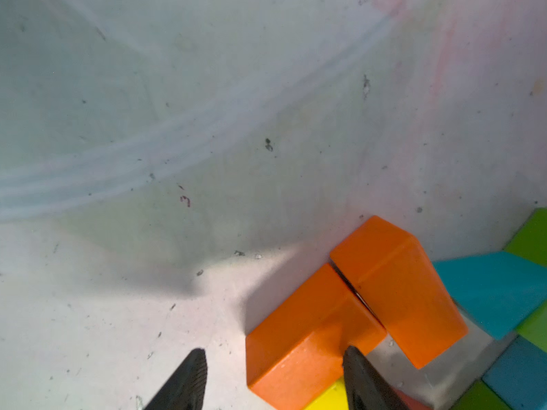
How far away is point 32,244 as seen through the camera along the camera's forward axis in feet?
0.323

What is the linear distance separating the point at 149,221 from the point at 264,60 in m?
0.079

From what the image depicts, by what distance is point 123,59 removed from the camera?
0.285 feet

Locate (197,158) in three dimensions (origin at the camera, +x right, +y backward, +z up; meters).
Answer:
(-0.032, -0.098, 0.018)

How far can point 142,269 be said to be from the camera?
107mm

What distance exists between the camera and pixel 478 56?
101 millimetres

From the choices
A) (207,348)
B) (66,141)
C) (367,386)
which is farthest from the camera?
(207,348)

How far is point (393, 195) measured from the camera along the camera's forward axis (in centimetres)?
11.3

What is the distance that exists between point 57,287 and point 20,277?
0.049 ft

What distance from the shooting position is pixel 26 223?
0.096 meters

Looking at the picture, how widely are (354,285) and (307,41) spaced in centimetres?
9.3

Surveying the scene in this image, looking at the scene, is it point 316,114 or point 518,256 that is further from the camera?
point 518,256

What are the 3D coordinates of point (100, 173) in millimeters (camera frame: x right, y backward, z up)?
(-70, -95, 12)

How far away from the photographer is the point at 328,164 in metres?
0.105

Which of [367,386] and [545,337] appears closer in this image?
[367,386]

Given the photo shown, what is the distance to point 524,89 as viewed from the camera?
0.107 metres

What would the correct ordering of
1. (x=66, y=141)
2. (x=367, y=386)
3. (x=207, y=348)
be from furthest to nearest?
(x=207, y=348) → (x=66, y=141) → (x=367, y=386)

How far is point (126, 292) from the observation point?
10.9 cm

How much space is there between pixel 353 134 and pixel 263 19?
5.5 cm

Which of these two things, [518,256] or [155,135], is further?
[518,256]

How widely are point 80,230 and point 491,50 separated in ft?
0.625

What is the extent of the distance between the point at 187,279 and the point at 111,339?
5.0 cm

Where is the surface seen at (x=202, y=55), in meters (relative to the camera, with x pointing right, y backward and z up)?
(-0.027, -0.089, 0.052)
